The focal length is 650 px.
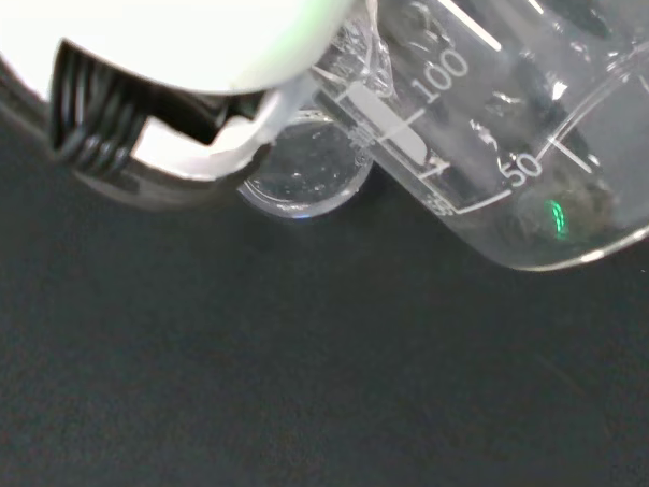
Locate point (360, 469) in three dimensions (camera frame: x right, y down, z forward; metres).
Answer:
(0.014, 0.087, 0.252)

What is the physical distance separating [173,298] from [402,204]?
10.4 centimetres

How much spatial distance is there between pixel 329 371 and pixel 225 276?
0.193 feet

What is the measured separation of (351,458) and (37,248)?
161mm

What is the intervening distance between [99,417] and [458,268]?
0.157 m

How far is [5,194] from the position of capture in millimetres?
295

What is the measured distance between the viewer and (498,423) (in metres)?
0.251

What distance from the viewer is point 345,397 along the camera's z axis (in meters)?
0.259

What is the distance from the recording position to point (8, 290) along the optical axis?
0.285 m

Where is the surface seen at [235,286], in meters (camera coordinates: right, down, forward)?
(-0.037, 0.018, 0.274)

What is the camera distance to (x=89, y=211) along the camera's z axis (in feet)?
0.948

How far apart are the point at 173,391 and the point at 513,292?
142mm

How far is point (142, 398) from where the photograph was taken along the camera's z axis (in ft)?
0.879

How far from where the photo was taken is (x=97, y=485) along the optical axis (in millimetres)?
262

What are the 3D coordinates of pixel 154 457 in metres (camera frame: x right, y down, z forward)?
(-0.067, 0.085, 0.262)

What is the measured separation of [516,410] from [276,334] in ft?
0.321

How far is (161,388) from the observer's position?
268 mm

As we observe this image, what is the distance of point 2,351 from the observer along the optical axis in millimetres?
279
